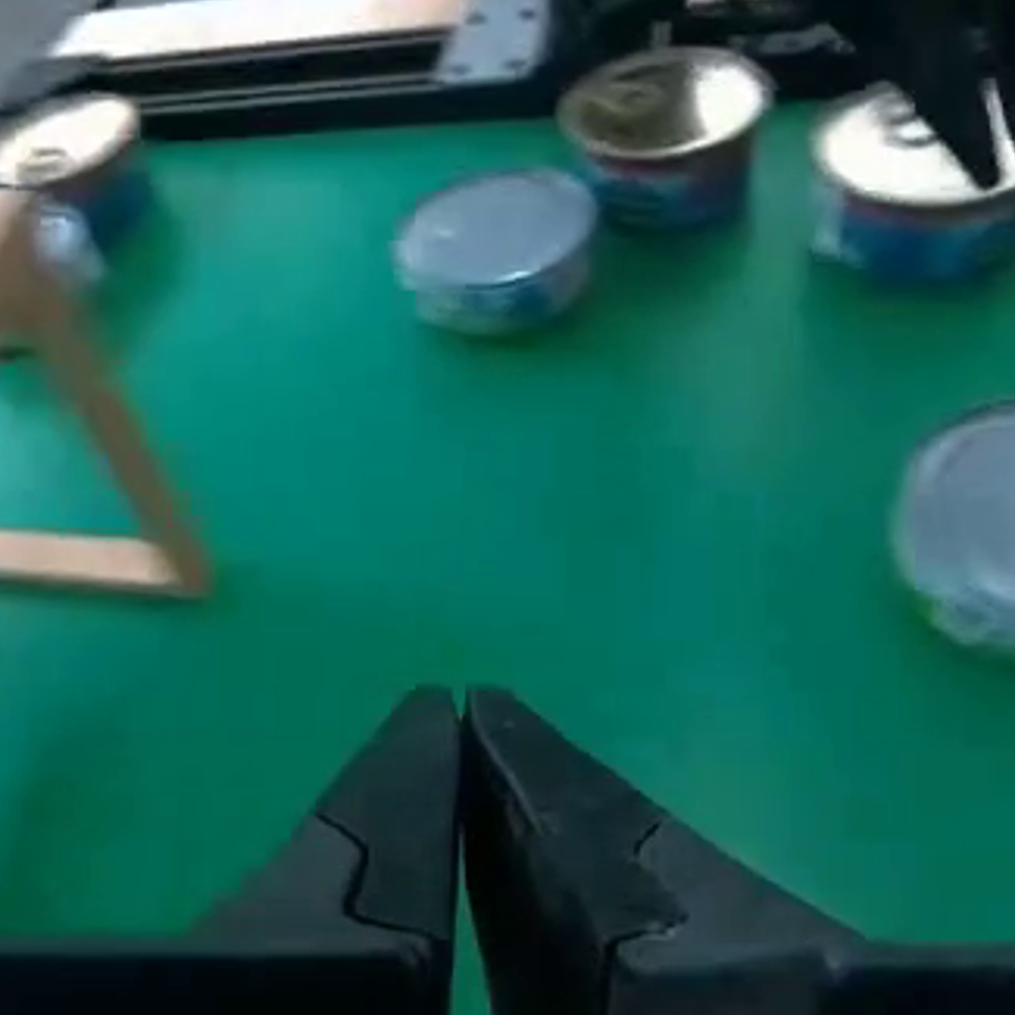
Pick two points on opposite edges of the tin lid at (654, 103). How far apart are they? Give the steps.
Physical size ≈ 9.2 cm
Opposite edges: (560, 103), (769, 103)
Size in the image = 769 − 560 = 209 px
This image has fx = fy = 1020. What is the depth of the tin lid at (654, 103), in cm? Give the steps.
Depth = focal length × physical size ÷ size in the image = 1020 × 9.2 ÷ 209 = 44.9 cm
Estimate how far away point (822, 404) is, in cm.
38.0
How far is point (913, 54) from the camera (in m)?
0.250
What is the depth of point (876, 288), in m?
0.410
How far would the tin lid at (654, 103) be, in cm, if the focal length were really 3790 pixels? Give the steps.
Depth = focal length × physical size ÷ size in the image = 3790 × 9.2 ÷ 209 = 166.8 cm
